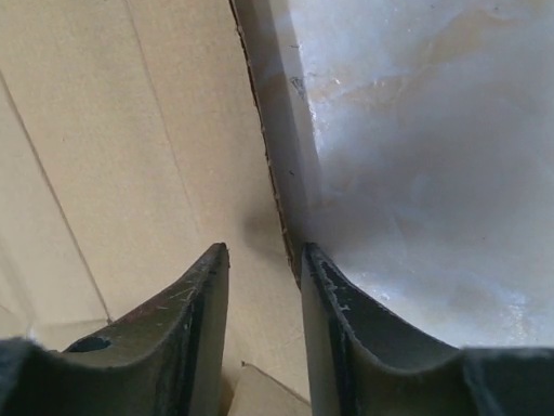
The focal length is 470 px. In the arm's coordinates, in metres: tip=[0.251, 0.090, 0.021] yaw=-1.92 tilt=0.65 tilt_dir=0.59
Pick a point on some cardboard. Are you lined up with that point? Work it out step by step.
Cardboard: pixel (49, 134)
Where the gripper would land if lowered vertically: (278, 239)
Gap right in the image ≈ -0.097 m
Gap up in the image ≈ 0.019 m
Image right, in the arm's axes = (cos(yaw), sin(yaw)) = (cos(-1.92), sin(-1.92)) = (-0.342, -0.940)
Image up, in the arm's axes = (-sin(yaw), cos(yaw)) = (0.940, -0.342)
Move = gap right · image right + gap up · image up = -0.097 · (-0.342, -0.940) + 0.019 · (0.940, -0.342) = (0.051, 0.085) m
Goal = tip + move = (0.251, 0.090) + (0.051, 0.085) = (0.302, 0.175) m
Distance to move = √(0.051² + 0.085²) = 0.099 m
Lined up (within 0.02 m)? 0.099 ≥ 0.02, so no
